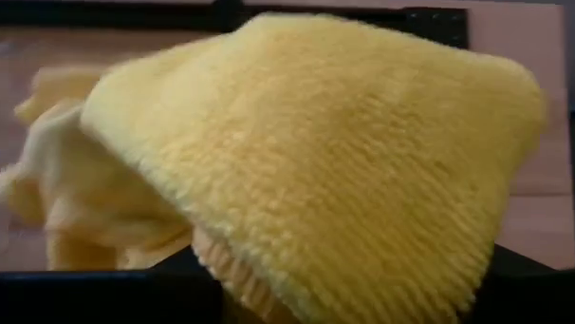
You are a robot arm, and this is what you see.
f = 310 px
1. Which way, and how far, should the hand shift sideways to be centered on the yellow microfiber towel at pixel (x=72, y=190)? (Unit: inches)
That's 5.2 in to the left.
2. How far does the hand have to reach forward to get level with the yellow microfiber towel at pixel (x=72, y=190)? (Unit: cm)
4.8 cm along the approach axis.
